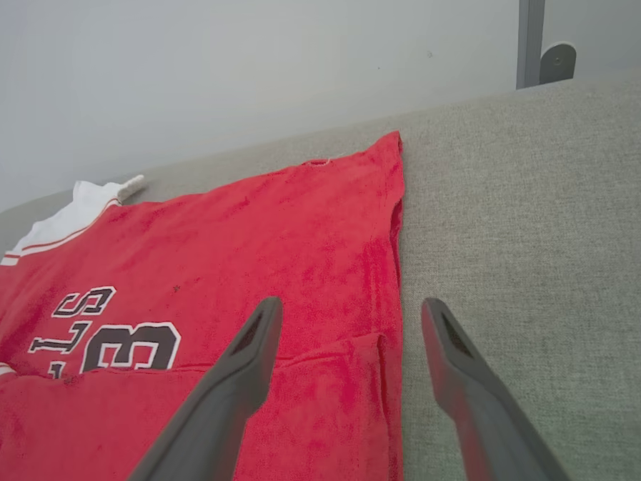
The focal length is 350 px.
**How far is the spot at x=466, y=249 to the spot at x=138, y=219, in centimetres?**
Estimated: 28.8 cm.

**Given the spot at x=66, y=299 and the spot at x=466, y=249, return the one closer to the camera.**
Pretty sure it's the spot at x=466, y=249.

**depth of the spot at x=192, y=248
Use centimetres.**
Depth: 28.5 cm.

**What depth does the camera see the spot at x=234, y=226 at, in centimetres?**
I'd say 28.2 cm.

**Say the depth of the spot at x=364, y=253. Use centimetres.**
Roughly 21.8 cm from the viewpoint.

